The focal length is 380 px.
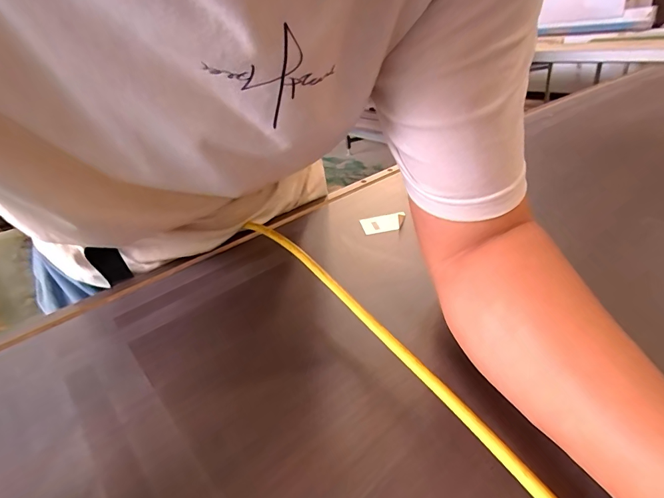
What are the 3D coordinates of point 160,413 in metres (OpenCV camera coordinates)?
(-0.119, 0.116, 0.283)

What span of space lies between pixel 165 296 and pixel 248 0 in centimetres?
31.4

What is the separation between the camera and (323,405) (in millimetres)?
268

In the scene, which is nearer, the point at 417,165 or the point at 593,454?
the point at 593,454

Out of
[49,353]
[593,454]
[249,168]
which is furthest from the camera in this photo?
[49,353]

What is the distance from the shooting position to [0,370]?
0.344m

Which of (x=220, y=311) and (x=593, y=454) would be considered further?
(x=220, y=311)

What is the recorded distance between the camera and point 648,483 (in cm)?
15.4

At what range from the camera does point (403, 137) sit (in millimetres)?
257

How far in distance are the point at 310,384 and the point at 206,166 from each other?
17.5 centimetres

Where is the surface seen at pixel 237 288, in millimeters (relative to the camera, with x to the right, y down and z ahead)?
(-98, 42, 416)

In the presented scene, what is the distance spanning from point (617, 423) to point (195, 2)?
0.275m

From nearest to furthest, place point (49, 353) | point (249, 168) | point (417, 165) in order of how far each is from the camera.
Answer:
point (417, 165) < point (249, 168) < point (49, 353)

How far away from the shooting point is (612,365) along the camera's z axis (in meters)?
0.185

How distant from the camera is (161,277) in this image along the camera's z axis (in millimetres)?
454

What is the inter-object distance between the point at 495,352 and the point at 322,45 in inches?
7.97

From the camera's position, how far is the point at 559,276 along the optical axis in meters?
0.238

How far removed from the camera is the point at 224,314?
386 mm

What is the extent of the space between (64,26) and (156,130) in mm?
66

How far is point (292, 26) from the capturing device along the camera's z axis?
0.606ft

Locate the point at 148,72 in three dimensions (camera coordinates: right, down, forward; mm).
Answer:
(-94, -92, 210)

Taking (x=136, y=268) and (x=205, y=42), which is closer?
(x=205, y=42)

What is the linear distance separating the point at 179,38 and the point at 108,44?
0.039 m
